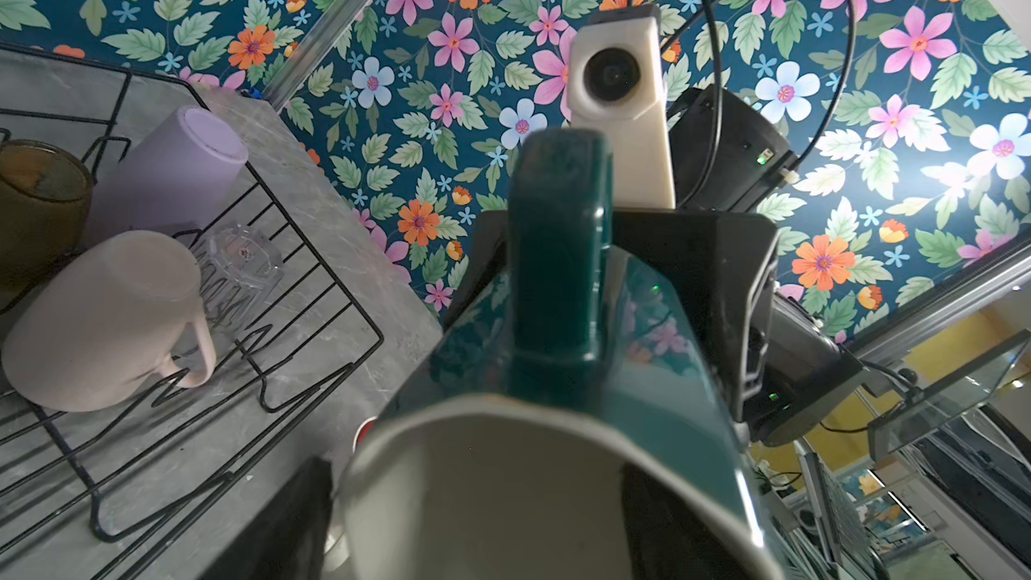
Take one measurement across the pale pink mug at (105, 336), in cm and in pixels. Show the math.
Physical size: about 10.4 cm
Edge pixels: (85, 252), (121, 402)
Size in the image = sqrt((121 - 85)^2 + (402 - 252)^2) = 154 px
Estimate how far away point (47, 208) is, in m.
0.269
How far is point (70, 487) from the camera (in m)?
0.274
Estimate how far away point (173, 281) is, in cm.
27.1
